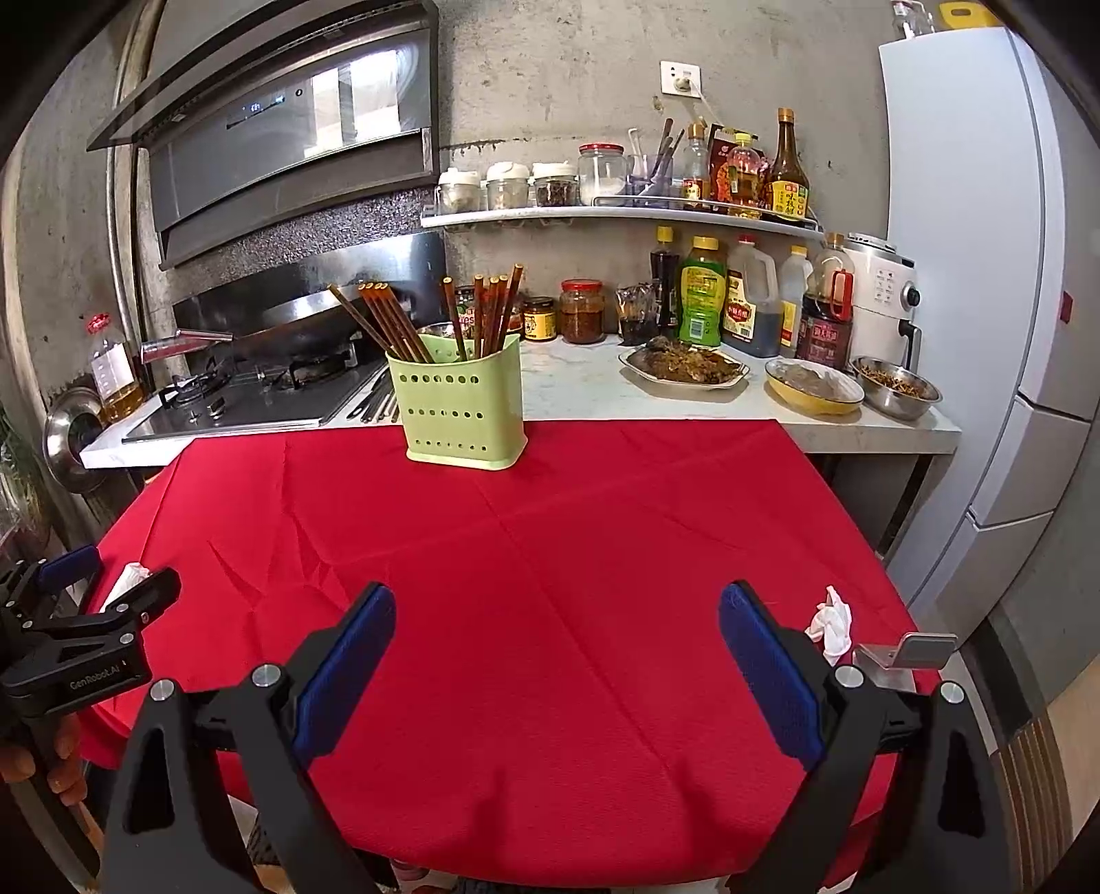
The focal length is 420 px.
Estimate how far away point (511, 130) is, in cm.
67.2
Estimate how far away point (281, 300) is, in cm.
86.7
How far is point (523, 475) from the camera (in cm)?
46.5
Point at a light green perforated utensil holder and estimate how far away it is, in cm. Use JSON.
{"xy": [460, 411], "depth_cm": 44.5}
